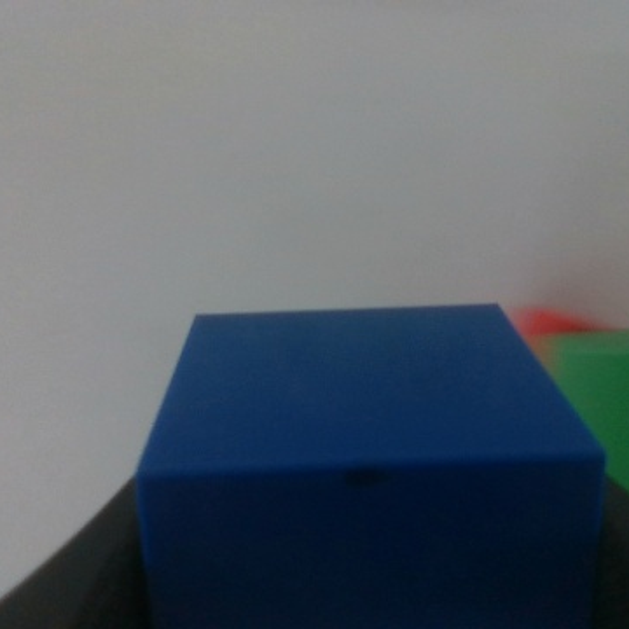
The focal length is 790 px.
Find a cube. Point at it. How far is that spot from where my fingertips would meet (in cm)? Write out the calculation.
Where the fingertips would meet: pixel (371, 520), depth: about 11.9 cm
Cube: pixel (373, 456), depth: about 9.0 cm
Ahead = object depth - fingertip depth = 9.0 - 11.9 = -2.9 cm
Right of the fingertips: about -0.1 cm
Down from the fingertips: about -1.5 cm
Straight-line distance = sqrt(ahead^2 + right^2 + down^2) = sqrt((-2.9)^2 + (-0.1)^2 + (-1.5)^2) = 3.3 cm
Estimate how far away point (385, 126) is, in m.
0.285
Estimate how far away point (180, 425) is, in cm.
9.9
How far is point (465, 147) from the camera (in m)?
0.287
